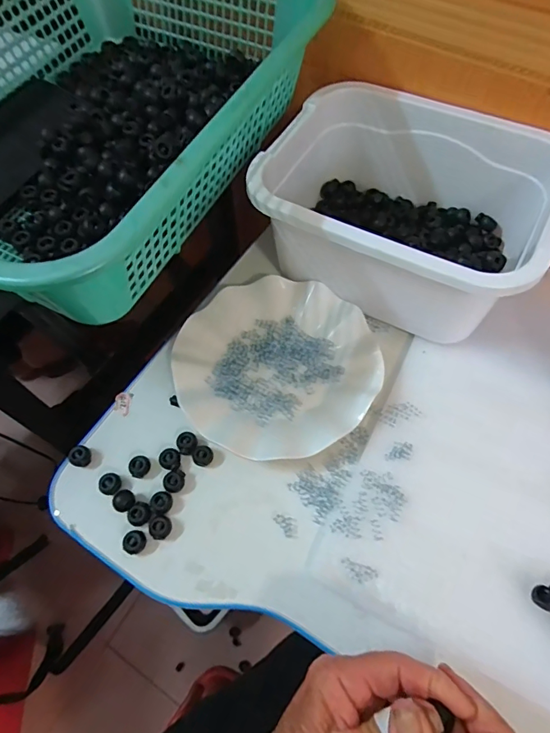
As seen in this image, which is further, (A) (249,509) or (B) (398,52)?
(B) (398,52)

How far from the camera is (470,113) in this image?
410 mm

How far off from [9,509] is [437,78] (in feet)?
3.538

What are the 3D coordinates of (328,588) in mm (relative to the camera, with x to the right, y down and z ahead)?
(41, 170, 340)

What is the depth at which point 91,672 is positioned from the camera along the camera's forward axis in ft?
2.833

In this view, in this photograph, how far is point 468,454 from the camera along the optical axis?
0.380m

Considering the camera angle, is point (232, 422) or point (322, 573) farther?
point (232, 422)

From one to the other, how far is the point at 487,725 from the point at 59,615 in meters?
0.975

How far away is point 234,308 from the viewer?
444mm

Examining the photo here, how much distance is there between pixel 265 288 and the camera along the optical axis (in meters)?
0.450

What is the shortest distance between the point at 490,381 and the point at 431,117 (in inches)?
10.14

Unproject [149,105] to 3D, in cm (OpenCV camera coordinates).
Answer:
(-11.6, -24.1, 40.8)

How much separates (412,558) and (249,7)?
1.701 ft

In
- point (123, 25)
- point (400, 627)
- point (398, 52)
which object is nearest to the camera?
point (400, 627)

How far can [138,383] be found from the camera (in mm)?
424

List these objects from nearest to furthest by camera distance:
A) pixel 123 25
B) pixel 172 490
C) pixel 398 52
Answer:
pixel 172 490 → pixel 398 52 → pixel 123 25

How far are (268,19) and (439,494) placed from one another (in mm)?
464

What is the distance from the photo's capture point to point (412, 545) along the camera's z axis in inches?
13.59

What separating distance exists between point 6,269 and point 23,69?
331 millimetres

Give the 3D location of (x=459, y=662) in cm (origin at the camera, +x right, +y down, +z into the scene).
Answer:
(13.1, 20.9, 31.4)

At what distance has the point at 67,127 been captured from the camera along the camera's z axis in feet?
1.296

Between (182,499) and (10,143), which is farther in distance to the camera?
(10,143)

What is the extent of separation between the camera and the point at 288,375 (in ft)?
1.370
